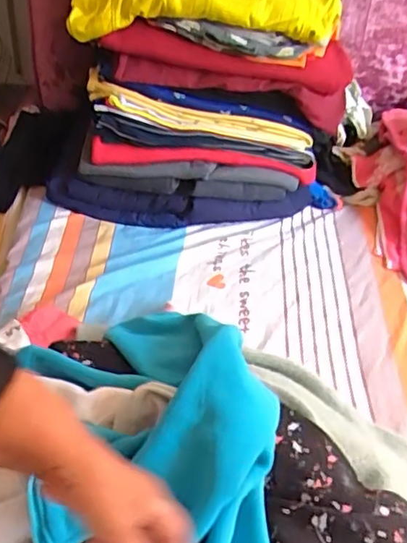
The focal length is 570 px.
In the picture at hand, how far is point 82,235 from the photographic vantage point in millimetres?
1056

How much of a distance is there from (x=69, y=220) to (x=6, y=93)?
0.586m

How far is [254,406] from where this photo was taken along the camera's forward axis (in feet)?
1.835

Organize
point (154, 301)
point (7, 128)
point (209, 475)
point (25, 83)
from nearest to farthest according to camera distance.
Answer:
point (209, 475) < point (154, 301) < point (7, 128) < point (25, 83)

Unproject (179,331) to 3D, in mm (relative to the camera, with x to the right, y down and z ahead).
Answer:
(-34, 81, 769)

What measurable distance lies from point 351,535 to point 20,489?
323 mm

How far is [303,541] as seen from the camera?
533 mm

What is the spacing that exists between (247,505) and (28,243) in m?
0.663

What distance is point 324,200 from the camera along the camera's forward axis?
1187 millimetres

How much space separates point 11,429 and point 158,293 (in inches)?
24.67

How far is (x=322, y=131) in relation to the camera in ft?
3.620

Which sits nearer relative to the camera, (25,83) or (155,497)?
(155,497)

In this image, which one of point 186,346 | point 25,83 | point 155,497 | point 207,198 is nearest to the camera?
point 155,497

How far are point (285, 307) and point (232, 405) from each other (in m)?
0.456

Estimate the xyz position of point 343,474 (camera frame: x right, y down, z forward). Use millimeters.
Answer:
(148, 218, 632)

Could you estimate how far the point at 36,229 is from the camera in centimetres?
105.0

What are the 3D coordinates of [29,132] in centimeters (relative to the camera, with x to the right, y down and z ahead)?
(-41.4, -32.9, 129.9)

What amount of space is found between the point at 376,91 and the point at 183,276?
0.692 m

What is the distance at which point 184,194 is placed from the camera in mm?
1056

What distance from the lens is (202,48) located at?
38.47 inches

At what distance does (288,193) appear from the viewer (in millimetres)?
1112

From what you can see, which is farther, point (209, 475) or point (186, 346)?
point (186, 346)

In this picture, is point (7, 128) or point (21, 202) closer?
point (21, 202)
